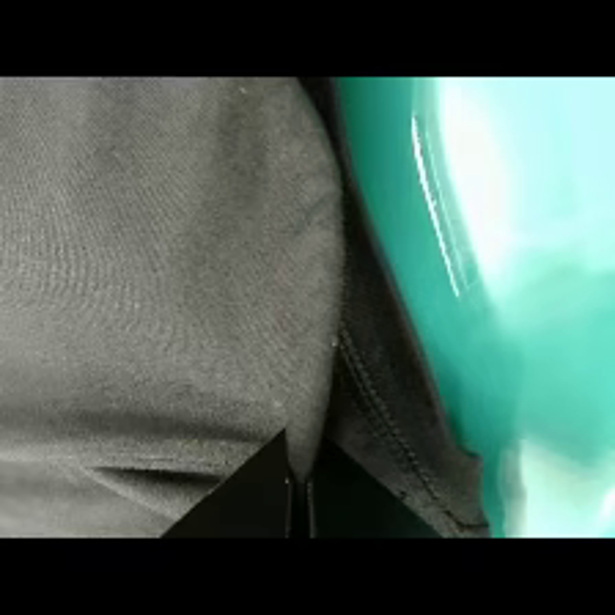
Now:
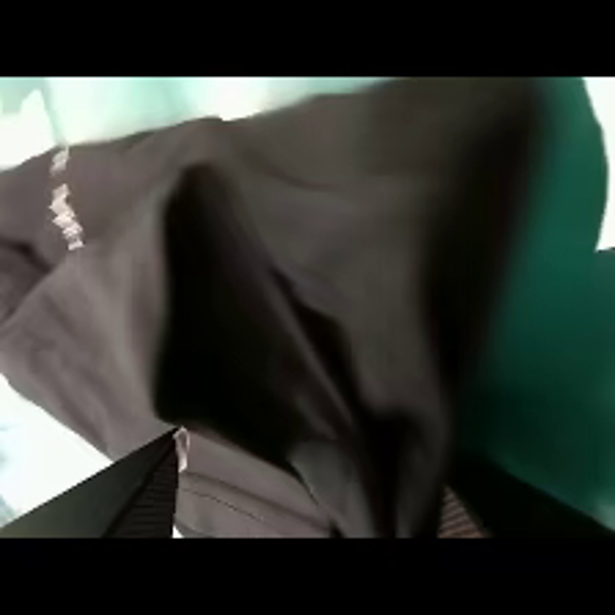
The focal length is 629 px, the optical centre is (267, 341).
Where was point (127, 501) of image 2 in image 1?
on the gripper
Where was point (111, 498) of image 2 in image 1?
on the gripper
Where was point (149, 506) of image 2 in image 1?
on the gripper
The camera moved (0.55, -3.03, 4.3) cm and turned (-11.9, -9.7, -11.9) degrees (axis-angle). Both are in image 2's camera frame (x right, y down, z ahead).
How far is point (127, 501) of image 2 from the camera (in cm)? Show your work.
Match in image 1: it moves with the camera, so can't triangulate
Estimated depth: about 12.4 cm
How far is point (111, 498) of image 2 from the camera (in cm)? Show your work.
Match in image 1: it moves with the camera, so can't triangulate
Estimated depth: about 12.2 cm
